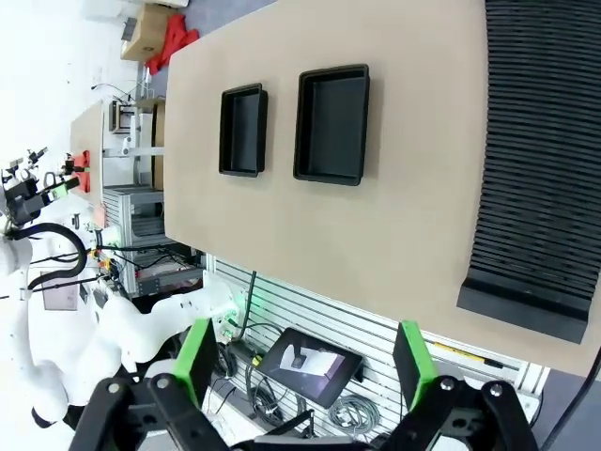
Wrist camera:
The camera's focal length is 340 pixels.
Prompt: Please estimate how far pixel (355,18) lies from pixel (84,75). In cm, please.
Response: about 328.8 cm

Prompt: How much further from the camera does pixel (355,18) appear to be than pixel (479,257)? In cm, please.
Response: about 9.4 cm

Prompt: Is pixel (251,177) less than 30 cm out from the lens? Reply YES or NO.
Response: NO

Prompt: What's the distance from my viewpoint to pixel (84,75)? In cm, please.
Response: about 258.3 cm

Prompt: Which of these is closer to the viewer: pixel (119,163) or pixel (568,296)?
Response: pixel (568,296)

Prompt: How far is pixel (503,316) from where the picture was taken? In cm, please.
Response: about 35.2 cm

